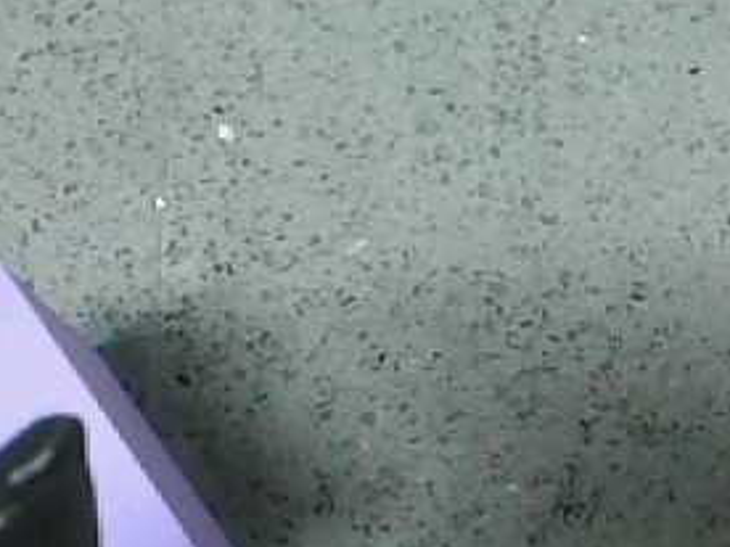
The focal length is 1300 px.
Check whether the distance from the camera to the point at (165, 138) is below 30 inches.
Yes.

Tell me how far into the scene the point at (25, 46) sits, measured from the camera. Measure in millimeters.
~302 millimeters.

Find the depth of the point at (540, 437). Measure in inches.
~10.6 inches.

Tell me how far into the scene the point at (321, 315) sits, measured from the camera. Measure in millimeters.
~280 millimeters.

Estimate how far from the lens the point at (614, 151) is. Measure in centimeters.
~28.6 centimeters.

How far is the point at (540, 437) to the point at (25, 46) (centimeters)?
~14.6 centimeters.

